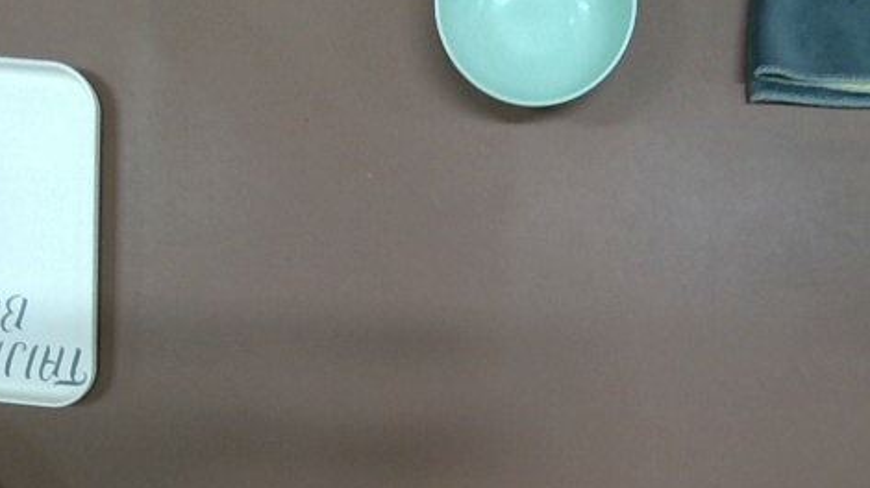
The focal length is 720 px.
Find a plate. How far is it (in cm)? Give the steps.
Position in the image: (12, 124)
Edge pixels: (12, 60), (12, 402)
Size in the image = 402 − 60 = 342 px
Physical size ≈ 26.6 cm
Distance from the camera = focal length × physical size / size in the image = 720 × 26.6 / 342 = 56.0 cm
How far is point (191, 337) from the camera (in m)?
0.565
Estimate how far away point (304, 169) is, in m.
0.544
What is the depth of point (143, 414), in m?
0.575
